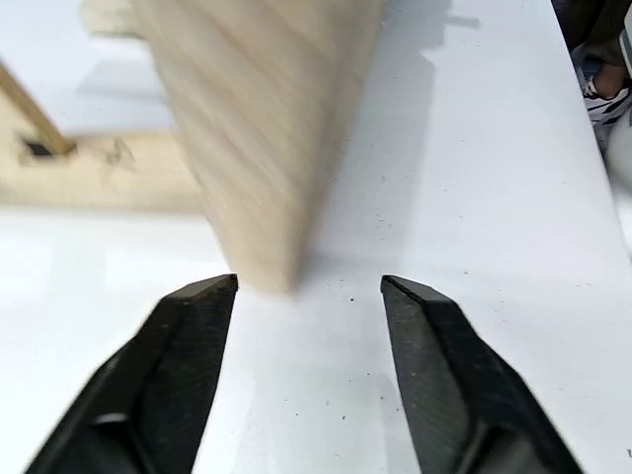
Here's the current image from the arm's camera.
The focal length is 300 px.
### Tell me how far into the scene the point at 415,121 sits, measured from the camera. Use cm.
19.0 cm

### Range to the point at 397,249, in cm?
14.6 cm

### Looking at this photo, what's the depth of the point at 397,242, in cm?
14.8 cm

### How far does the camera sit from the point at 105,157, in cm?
14.4 cm

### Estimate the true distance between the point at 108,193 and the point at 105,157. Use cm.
1.7 cm

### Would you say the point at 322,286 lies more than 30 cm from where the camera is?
no

